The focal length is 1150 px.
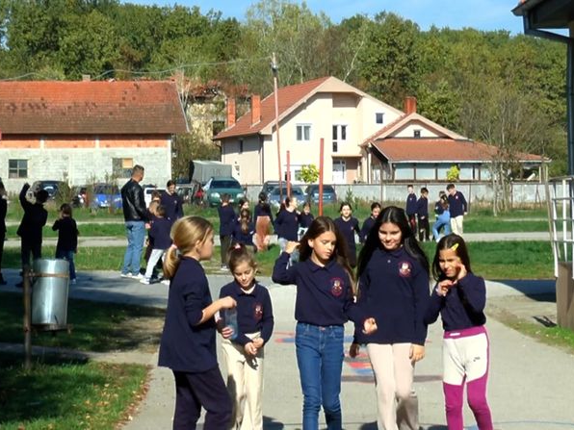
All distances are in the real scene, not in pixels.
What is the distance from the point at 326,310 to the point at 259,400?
2.92 ft

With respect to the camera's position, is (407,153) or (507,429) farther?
(407,153)

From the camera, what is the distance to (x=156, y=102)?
6319 centimetres

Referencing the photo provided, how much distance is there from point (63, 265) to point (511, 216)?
37.8 m

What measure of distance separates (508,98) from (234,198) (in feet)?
50.2

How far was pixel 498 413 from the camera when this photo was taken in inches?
378

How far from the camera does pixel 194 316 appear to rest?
22.9 feet

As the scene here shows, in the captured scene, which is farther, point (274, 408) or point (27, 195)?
point (27, 195)

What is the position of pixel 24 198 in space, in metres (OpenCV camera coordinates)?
(-4.44, -0.28, 19.40)

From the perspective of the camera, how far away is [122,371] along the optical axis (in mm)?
11526

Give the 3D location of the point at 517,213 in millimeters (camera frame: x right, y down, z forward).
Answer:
(10281, -86, 51276)

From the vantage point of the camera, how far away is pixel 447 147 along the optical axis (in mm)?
70272

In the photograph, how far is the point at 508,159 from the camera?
54.5 metres

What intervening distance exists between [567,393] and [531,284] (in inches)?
421

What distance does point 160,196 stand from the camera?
22.7 meters

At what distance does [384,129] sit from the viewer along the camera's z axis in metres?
72.2

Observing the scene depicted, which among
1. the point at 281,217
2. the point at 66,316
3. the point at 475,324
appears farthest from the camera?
the point at 281,217

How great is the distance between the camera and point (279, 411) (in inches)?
385

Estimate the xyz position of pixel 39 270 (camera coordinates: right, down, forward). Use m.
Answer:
(-2.77, 0.63, 12.84)

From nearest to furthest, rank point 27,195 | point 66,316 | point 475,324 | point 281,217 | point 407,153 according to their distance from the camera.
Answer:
1. point 475,324
2. point 66,316
3. point 27,195
4. point 281,217
5. point 407,153

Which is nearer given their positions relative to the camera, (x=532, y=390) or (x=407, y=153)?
(x=532, y=390)

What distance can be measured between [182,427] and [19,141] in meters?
58.0

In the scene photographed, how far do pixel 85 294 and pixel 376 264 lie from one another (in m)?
11.8
